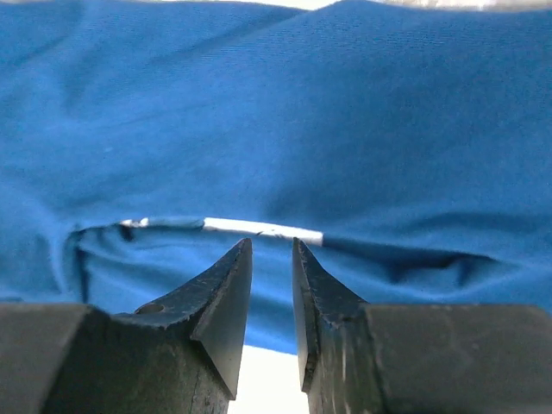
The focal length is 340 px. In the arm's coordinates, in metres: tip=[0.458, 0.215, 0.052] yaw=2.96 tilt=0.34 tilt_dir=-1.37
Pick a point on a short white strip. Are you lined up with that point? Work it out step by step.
Short white strip: at (259, 229)
Spot straight below the gripper: (279, 215)
Offset right in the image: about -0.010 m
Offset up in the image: about -0.010 m
Image right, in the arm's axes = (cos(yaw), sin(yaw)) = (cos(2.96), sin(2.96)) = (-0.984, 0.181)
Image up, in the arm's axes = (-sin(yaw), cos(yaw)) = (-0.181, -0.984)
Move = offset right * image right + offset up * image up = -0.010 * (-0.984, 0.181) + (-0.010) * (-0.181, -0.984) = (0.012, 0.008) m
New position = tip + move = (0.458, 0.215) + (0.012, 0.008) = (0.470, 0.223) m
Distance to move = sqrt(0.012^2 + 0.008^2) = 0.014 m
Lined up (within 0.02 m)? 0.014 < 0.02, so yes
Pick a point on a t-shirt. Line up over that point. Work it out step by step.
T-shirt: at (345, 112)
Spot straight below the gripper: (279, 215)
Offset right in the image: about 0.028 m
Offset up in the image: about 0.053 m
Image right, in the arm's axes = (cos(yaw), sin(yaw)) = (cos(2.96), sin(2.96)) = (-0.984, 0.181)
Image up, in the arm's axes = (-sin(yaw), cos(yaw)) = (-0.181, -0.984)
Move = offset right * image right + offset up * image up = 0.028 * (-0.984, 0.181) + 0.053 * (-0.181, -0.984) = (-0.037, -0.047) m
New position = tip + move = (0.458, 0.215) + (-0.037, -0.047) = (0.421, 0.168) m
Distance to move = sqrt((-0.037)^2 + (-0.047)^2) = 0.060 m
Lined up before moving (within 0.02 m)? 0.060 >= 0.02, so no
